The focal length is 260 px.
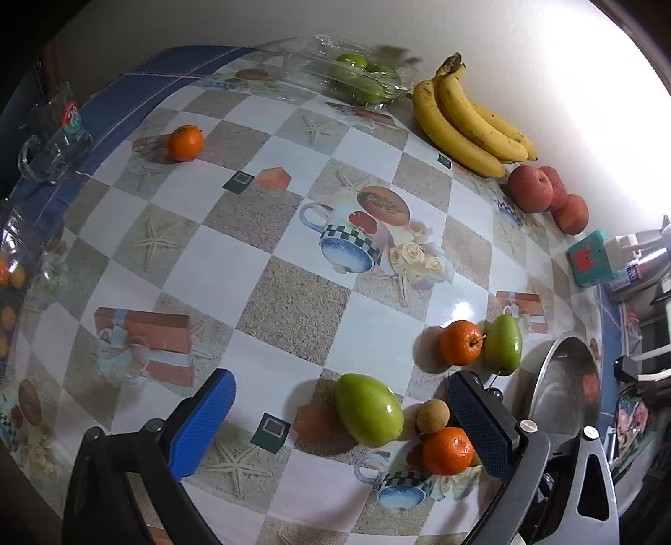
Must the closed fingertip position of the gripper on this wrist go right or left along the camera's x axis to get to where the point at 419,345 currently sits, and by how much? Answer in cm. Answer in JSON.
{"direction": "right", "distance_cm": 6.4}

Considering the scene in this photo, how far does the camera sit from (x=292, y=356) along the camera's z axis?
171 millimetres

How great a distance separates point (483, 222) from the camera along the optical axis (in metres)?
0.26

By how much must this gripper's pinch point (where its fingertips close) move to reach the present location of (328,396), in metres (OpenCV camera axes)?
(-0.007, 0.035, 0.038)

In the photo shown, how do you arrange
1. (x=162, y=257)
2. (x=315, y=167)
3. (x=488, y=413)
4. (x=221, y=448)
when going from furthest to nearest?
(x=315, y=167), (x=162, y=257), (x=221, y=448), (x=488, y=413)

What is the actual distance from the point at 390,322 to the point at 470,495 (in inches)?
7.55

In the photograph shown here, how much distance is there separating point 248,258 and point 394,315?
0.397 ft

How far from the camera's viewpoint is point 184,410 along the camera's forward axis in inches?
2.82

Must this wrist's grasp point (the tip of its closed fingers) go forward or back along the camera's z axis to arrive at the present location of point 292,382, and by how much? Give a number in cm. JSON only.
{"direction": "forward", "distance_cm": 3.5}

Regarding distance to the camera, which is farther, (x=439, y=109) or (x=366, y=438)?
(x=439, y=109)

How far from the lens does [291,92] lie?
0.26 metres

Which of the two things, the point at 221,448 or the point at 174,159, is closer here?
the point at 221,448

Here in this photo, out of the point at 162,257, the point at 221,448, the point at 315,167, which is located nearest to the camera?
the point at 221,448

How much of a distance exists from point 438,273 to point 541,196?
9.14 inches

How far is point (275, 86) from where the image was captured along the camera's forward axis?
254 mm

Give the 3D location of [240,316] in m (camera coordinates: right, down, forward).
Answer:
(-0.069, 0.015, 0.170)

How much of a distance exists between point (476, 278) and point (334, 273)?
0.15 m

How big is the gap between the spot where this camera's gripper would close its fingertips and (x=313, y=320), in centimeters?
5.7

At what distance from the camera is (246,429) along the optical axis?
0.15m

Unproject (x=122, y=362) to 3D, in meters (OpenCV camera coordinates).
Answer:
(-0.159, 0.049, 0.135)

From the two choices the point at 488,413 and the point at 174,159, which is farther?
the point at 174,159

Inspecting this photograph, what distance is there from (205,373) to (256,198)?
5.72 inches

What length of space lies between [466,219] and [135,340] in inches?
13.05

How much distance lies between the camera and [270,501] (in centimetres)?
13.3

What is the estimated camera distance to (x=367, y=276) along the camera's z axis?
0.20 meters

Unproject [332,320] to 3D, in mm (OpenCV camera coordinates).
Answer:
(-5, 18, 186)

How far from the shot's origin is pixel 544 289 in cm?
26.2
